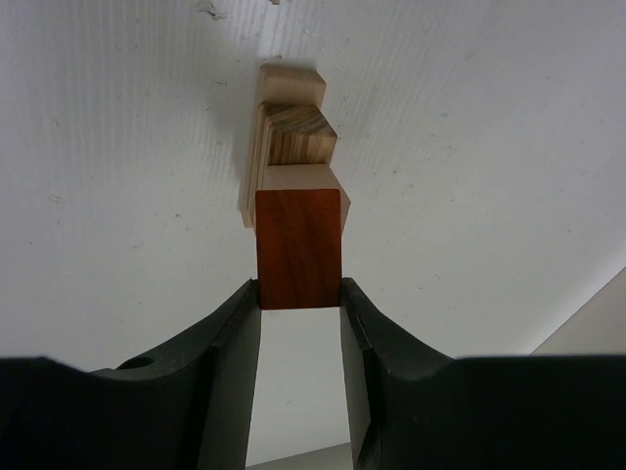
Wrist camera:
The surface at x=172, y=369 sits 7 cm from the camera.
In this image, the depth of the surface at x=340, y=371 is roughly 42 cm.
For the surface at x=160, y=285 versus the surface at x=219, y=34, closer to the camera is the surface at x=219, y=34.
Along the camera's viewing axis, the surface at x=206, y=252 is 25 cm out.
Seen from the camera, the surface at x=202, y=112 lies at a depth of 19 cm.
